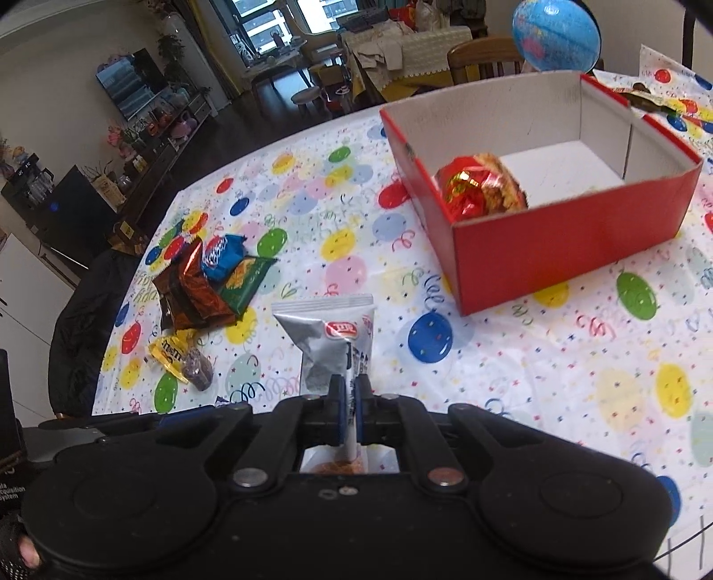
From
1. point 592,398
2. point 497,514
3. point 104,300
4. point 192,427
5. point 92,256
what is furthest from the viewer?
point 92,256

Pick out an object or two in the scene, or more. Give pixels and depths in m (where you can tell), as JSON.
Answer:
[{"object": "silver snack bag", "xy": [329, 343], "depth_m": 0.151}, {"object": "blue globe", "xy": [553, 33]}, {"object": "shiny red-wrapped snack", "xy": [481, 188], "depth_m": 0.274}, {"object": "red cardboard box", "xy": [556, 254], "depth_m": 0.223}]

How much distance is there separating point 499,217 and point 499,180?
11.1cm

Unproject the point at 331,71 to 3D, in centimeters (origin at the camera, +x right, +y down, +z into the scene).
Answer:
(-16.7, -214.1, 251.2)

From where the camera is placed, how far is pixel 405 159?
0.938 ft

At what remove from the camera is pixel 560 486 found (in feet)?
0.15

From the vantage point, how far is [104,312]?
576 millimetres

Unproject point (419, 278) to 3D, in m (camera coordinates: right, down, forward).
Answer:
(0.066, -0.025, 0.314)

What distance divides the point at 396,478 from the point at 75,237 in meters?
2.50

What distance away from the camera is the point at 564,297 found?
0.25 m

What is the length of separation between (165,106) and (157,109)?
134 millimetres

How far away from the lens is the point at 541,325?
0.25m

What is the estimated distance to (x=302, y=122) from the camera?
2500 millimetres

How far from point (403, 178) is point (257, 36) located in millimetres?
5053

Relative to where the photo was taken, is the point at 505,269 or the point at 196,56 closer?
the point at 505,269

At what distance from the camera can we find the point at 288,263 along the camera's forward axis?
1.270ft

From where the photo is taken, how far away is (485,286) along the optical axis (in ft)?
0.81

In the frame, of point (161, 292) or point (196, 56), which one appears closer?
point (161, 292)
